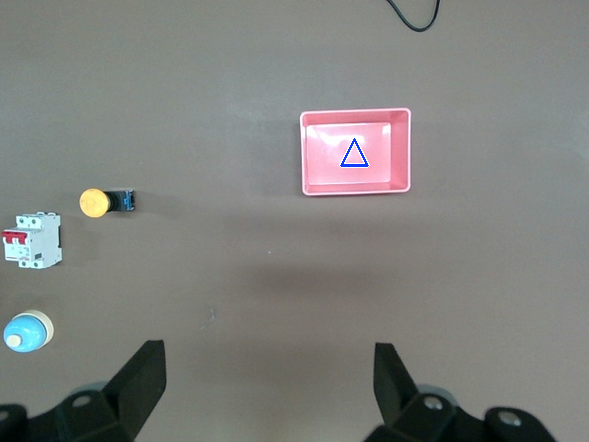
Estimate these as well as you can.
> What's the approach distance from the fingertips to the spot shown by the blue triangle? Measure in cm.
The approach-axis offset between the TCP and the spot shown by the blue triangle is 38.9 cm.
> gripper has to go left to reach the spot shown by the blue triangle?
no
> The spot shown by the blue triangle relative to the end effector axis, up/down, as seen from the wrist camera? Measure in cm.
In the eye-in-hand camera, the up/down gap between the gripper's aim and the spot shown by the blue triangle is 12.1 cm up.
